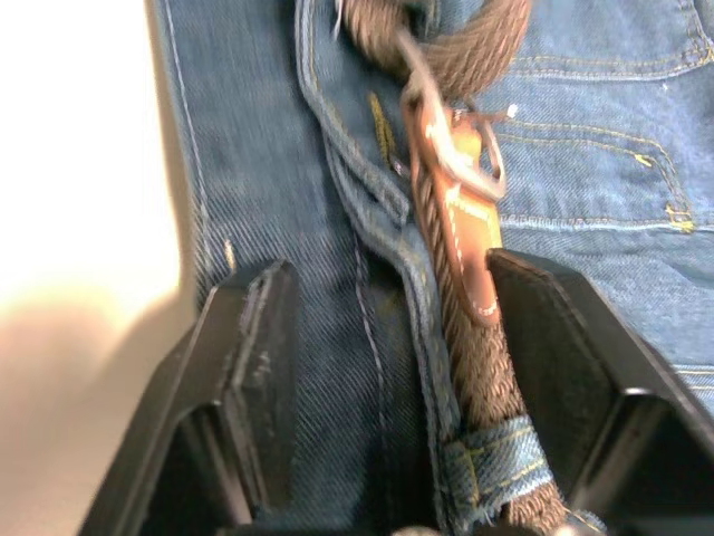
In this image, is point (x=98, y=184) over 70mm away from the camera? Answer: Yes
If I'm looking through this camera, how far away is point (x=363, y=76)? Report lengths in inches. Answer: I'd say 5.1in.
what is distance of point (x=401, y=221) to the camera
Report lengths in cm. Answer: 11.0cm.
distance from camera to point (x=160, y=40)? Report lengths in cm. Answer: I'd say 11.8cm.
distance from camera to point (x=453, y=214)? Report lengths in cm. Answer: Around 10.4cm.
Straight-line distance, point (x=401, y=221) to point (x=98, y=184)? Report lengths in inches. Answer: Estimated: 3.0in.
